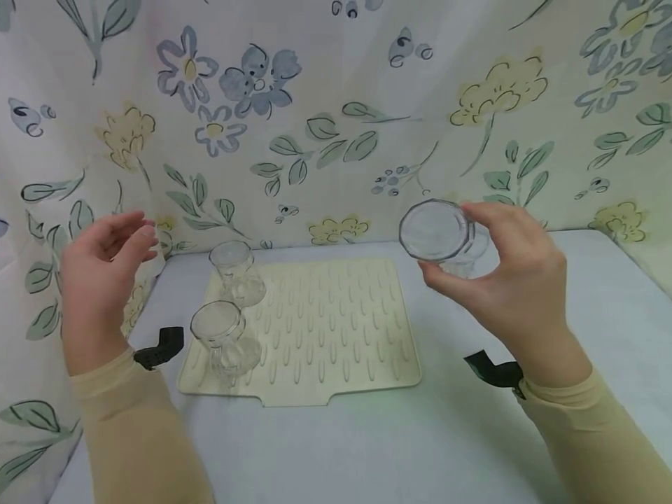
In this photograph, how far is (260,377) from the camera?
0.53 m

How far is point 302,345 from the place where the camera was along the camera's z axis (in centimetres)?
57.6

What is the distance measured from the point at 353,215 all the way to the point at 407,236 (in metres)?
0.33

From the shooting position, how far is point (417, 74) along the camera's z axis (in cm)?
48.0

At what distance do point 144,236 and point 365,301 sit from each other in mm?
413

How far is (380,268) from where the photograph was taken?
27.63 inches

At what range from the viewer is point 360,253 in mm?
746

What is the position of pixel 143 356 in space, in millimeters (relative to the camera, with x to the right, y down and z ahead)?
(-221, 133, 367)

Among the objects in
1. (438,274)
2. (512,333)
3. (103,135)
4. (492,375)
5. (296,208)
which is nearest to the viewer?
(512,333)

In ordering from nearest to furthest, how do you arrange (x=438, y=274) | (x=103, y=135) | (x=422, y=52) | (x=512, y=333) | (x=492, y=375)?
(x=512, y=333) → (x=438, y=274) → (x=492, y=375) → (x=422, y=52) → (x=103, y=135)

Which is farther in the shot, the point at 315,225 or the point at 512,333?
the point at 315,225

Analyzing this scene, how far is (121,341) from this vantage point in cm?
36.0

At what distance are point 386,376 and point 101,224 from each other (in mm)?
466

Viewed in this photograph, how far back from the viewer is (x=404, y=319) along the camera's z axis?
0.60 m

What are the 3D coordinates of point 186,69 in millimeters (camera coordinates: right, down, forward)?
(-214, -292, 461)

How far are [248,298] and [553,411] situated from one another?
0.50 meters

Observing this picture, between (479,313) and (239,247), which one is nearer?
(479,313)

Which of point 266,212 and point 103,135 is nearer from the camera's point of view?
point 103,135

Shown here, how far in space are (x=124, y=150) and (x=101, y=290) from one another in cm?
30.2

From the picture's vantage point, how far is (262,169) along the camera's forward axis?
0.59 meters

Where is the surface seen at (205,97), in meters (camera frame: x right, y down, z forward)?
(-0.189, -0.249, 0.468)

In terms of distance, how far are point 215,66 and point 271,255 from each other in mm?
431

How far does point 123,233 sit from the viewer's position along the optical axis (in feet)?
1.29
